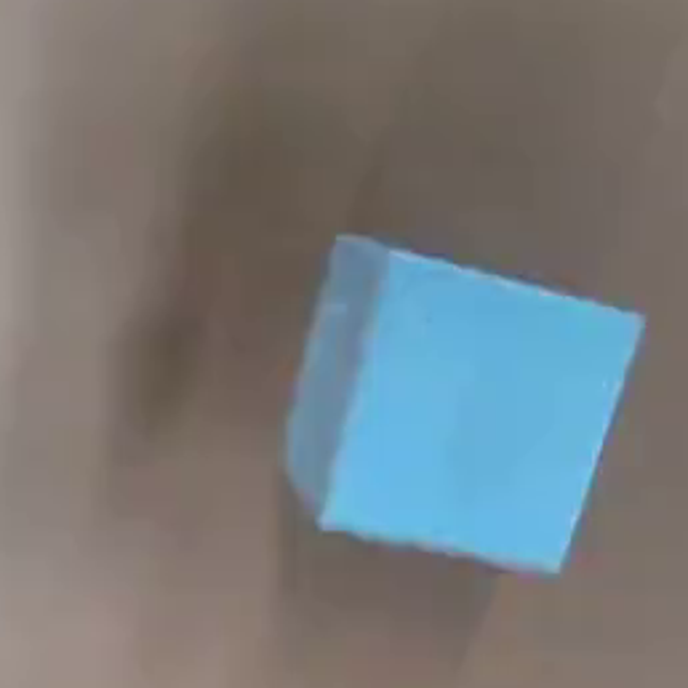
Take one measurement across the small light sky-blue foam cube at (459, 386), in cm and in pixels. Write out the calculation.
Real size ≈ 6.1 cm
Edges: (416, 547), (491, 272)
Apparent size = √((491 - 416)² + (547 - 272)²) = 285 px
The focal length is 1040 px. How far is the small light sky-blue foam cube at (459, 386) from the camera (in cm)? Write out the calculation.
Distance = focal length · real size / apparent size = 1040 · 6.1 / 285 = 22.3 cm
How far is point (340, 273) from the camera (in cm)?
25.3
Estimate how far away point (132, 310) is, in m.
0.262
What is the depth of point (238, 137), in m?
0.253
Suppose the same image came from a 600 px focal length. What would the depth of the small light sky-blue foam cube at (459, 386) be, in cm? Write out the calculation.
Distance = focal length · real size / apparent size = 600 · 6.1 / 285 = 12.8 cm
